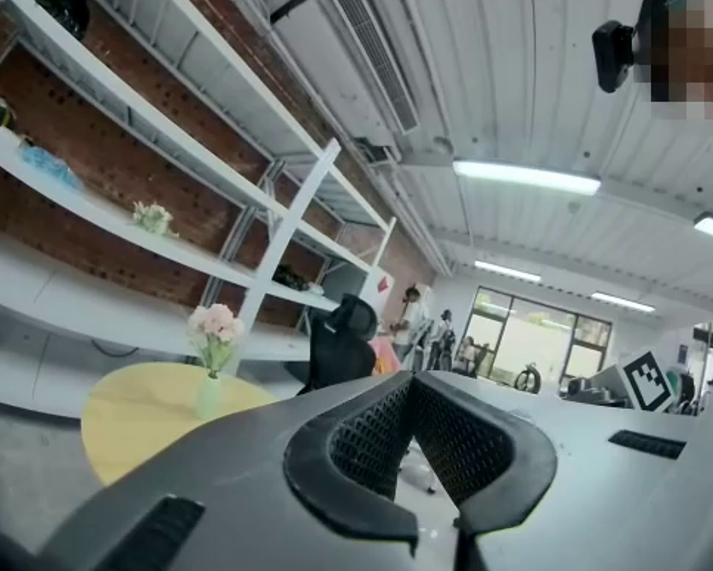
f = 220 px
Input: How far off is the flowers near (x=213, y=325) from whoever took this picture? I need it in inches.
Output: Looks like 20.3 inches.
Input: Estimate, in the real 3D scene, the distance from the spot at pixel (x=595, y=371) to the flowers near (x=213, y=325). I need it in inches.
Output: It's about 248.4 inches.
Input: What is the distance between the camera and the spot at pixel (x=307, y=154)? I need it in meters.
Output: Looks like 1.296 meters.
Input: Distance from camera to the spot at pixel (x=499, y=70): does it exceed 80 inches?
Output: no
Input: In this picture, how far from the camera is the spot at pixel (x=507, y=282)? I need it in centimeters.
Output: I'd estimate 458.9 centimeters.
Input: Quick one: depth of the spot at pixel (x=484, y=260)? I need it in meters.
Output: The camera is 3.975 meters from the spot at pixel (x=484, y=260).
